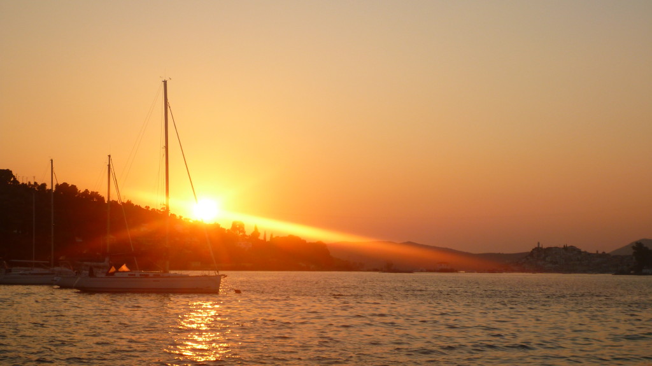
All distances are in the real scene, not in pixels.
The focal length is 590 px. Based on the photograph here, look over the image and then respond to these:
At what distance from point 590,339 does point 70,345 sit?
24930mm

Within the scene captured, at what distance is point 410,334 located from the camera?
3034cm

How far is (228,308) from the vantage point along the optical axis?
42781 millimetres

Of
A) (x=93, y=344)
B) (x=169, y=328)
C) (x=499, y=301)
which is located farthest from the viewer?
(x=499, y=301)

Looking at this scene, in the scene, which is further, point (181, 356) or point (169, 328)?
point (169, 328)

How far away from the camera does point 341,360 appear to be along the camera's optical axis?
2225cm

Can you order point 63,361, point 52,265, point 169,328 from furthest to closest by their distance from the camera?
point 52,265 → point 169,328 → point 63,361

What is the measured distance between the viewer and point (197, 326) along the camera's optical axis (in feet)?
104

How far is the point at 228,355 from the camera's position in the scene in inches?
902

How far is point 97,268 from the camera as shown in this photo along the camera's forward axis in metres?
64.4

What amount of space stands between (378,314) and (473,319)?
6463 millimetres

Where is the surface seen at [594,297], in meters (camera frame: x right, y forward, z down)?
(31.13, 68.56, 13.29)

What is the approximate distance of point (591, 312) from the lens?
47.5 meters

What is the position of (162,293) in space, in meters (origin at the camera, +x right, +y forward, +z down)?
(-13.75, 49.78, 9.28)

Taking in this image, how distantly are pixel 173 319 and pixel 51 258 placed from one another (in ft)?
145

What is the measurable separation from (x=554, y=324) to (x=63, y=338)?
28.6 m

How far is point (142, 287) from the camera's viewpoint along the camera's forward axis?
49969 mm

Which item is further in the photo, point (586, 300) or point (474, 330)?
point (586, 300)

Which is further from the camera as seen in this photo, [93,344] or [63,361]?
[93,344]

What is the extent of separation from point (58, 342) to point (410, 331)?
17227mm

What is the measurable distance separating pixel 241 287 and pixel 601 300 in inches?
1692

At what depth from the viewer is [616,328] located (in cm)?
3612

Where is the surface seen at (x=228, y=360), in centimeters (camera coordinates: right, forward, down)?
(-361, 2186, 657)
